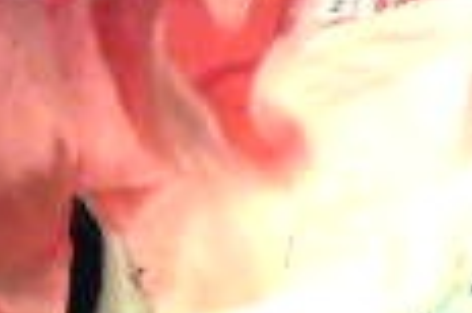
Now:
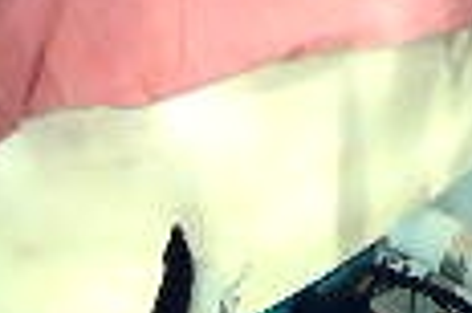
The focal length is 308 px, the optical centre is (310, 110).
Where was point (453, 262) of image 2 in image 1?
out of view
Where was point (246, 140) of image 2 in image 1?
[318, 290]
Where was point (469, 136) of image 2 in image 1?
out of view
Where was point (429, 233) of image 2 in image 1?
out of view
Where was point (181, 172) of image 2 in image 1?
out of view
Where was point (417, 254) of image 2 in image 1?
out of view
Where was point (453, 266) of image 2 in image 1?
out of view
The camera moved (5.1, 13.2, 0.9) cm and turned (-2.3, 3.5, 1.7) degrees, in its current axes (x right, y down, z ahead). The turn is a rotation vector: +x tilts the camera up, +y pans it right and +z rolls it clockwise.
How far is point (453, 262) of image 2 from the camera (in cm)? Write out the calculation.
Same point in image 1: out of view, so can't triangulate
Depth by eye ≈ 41.8 cm
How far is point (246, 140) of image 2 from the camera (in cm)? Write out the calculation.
Same point in image 1: (318, 290)
Lens distortion: too large to triangulate
Depth by eye ≈ 26.1 cm
